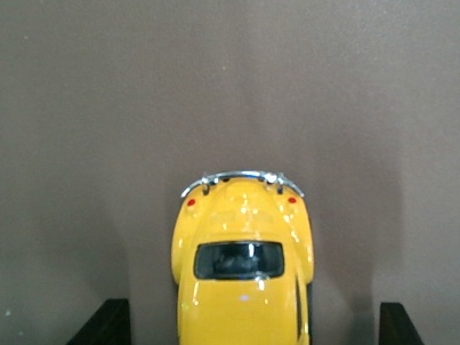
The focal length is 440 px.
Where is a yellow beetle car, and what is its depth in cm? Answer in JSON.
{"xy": [243, 242], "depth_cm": 12.8}
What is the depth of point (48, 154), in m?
0.156
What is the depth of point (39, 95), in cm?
15.5
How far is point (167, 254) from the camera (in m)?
0.161
